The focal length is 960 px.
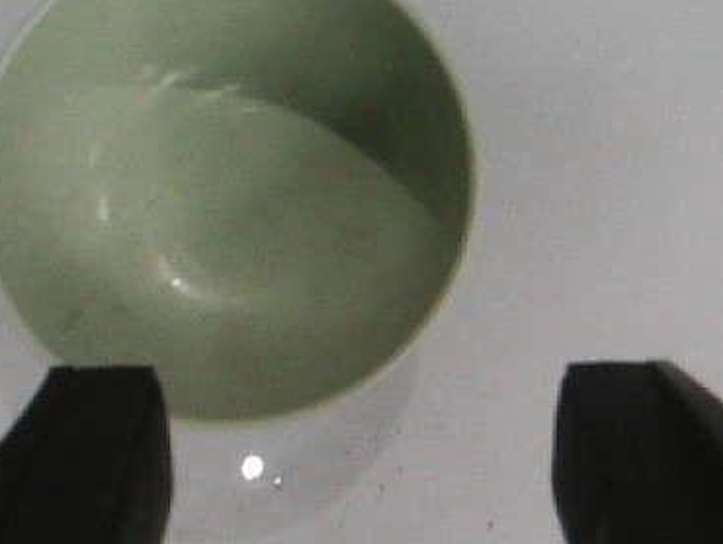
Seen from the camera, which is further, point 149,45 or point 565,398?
point 149,45

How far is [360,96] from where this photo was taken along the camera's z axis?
0.278 metres

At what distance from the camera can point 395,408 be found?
0.303 m

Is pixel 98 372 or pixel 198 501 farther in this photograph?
pixel 198 501

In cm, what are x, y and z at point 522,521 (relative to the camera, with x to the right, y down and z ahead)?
(4.9, 7.5, 30.2)

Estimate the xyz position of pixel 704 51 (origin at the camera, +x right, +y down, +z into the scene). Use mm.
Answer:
(109, -70, 305)

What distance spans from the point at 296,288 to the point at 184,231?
0.131 ft

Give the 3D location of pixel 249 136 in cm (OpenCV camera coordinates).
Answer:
(-3.5, -4.3, 30.0)

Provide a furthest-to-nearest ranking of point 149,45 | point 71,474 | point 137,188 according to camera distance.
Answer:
point 137,188, point 149,45, point 71,474

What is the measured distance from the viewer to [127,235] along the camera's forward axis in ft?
0.986

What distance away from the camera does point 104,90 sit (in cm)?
27.9

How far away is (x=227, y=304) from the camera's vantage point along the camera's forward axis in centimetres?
29.9

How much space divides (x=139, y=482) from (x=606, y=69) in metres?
0.245

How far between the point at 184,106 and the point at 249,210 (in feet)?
0.127

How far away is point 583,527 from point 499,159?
0.209m

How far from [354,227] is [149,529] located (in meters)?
0.194

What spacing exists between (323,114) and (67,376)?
198mm

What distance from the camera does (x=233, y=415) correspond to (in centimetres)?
24.8

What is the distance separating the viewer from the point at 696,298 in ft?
0.996

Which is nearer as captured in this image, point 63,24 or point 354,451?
point 63,24

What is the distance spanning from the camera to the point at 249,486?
0.303m

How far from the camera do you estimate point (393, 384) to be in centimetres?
30.3

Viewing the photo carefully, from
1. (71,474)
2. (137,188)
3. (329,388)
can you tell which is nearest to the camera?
(71,474)
